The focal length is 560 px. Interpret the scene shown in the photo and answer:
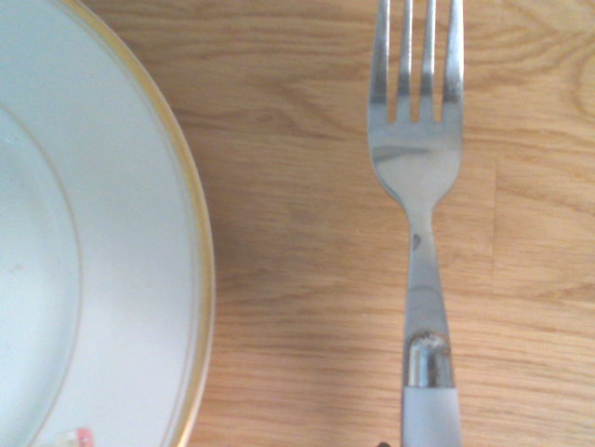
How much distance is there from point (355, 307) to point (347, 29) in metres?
0.11

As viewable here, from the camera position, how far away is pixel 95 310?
0.612ft

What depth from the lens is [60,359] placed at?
0.19 meters

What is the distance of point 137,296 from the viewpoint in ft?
0.60

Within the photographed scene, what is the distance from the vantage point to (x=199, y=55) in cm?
22.3

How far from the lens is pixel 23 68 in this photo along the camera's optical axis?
0.20m

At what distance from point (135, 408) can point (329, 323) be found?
0.07 m

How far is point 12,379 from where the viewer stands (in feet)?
0.63

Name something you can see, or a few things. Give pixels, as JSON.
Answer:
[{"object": "fork", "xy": [416, 178]}]

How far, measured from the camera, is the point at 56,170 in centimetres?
19.4

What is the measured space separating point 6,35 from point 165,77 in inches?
2.18

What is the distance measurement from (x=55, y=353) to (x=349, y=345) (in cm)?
10.0

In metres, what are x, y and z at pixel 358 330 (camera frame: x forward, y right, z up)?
(0.204, 0.022, -0.041)

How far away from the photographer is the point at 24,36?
195 millimetres

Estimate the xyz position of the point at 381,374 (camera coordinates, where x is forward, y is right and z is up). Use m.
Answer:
(0.201, 0.030, -0.056)
